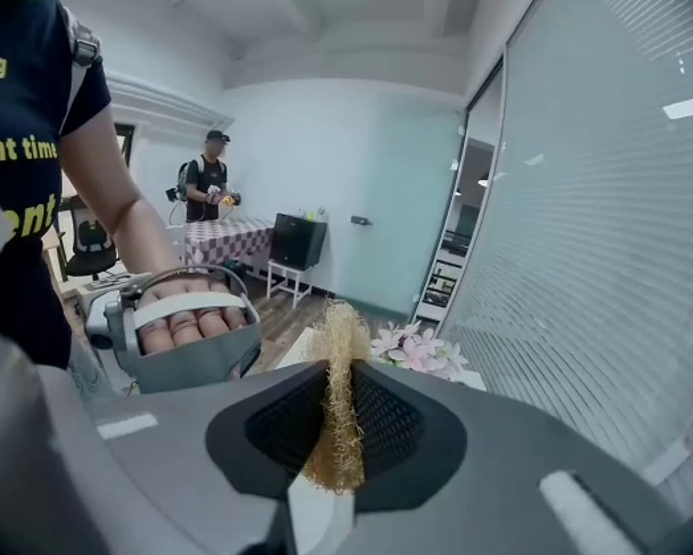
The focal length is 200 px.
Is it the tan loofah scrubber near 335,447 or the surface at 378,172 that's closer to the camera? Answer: The tan loofah scrubber near 335,447
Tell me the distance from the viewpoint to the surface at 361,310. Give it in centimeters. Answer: Roughly 234.8 centimeters
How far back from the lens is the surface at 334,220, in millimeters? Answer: Roughly 2065 millimeters
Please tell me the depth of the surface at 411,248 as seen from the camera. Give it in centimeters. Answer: Roughly 197.0 centimeters
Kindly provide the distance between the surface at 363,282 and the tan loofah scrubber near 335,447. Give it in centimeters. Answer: Roughly 212.9 centimeters
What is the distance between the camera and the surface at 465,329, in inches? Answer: Roughly 34.2 inches
